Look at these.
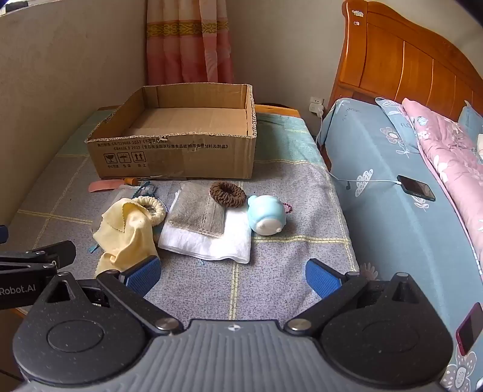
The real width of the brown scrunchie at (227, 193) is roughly 4.8 cm.
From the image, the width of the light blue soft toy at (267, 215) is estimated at 4.6 cm.
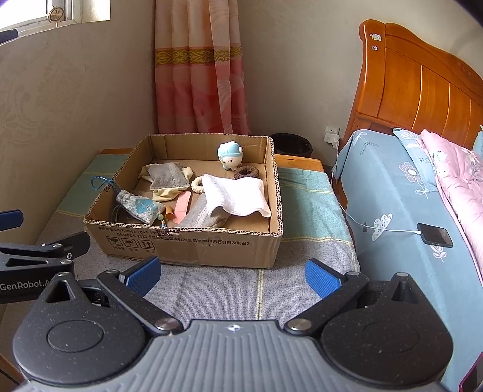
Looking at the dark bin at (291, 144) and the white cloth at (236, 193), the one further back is the dark bin.
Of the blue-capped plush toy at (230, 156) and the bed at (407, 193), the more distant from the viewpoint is the bed.
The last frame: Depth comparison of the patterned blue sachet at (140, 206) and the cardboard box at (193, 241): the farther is the patterned blue sachet.
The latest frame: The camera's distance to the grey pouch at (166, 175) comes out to 37.5 cm.
